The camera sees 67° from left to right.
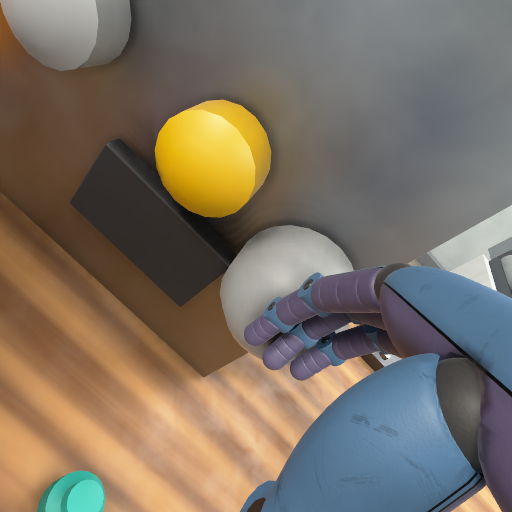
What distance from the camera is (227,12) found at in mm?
222

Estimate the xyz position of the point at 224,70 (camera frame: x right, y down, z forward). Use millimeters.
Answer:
(-19, -115, 239)

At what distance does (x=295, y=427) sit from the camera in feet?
1.503

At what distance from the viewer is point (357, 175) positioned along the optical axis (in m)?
0.245

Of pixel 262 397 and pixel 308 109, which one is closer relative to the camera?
pixel 308 109

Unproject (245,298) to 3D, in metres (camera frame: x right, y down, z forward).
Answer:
(-0.006, 0.026, 0.235)

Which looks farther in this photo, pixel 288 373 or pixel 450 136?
pixel 288 373

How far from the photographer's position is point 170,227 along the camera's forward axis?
0.913 ft

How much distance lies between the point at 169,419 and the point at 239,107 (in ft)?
0.928

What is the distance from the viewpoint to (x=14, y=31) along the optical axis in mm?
218

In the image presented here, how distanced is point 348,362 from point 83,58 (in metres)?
0.526

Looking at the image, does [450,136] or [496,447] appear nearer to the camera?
[496,447]

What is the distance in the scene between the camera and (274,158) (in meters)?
0.257

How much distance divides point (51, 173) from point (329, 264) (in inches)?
9.84

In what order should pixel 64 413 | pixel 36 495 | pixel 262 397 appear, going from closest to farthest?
pixel 36 495, pixel 64 413, pixel 262 397

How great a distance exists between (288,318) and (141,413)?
22.0 cm

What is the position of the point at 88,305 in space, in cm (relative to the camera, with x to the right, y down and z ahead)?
(-15.8, 4.7, 36.6)

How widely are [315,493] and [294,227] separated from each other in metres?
0.194

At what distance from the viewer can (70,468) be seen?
0.952 feet

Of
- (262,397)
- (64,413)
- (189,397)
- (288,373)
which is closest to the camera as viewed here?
(64,413)

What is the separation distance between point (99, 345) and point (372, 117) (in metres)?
0.295

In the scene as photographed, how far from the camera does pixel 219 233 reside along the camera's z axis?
0.998ft

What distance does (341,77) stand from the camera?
0.219 m
